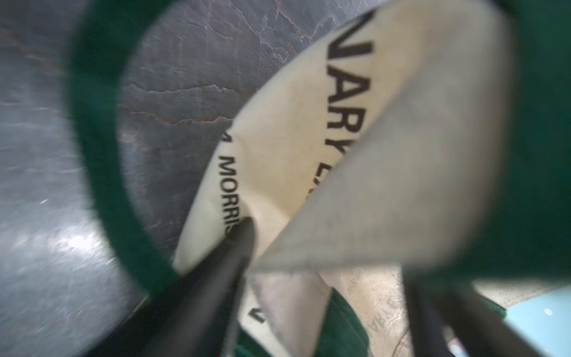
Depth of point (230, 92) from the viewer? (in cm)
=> I'd say 12.6 centimetres.
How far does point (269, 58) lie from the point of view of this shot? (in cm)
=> The depth is 13.7 centimetres.
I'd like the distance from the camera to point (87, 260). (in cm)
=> I'd say 9.9 centimetres.
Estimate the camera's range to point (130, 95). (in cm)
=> 9.8 centimetres from the camera.
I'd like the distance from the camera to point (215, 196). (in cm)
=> 10.0 centimetres, roughly.
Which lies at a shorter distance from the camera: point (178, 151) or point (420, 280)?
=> That would be point (420, 280).
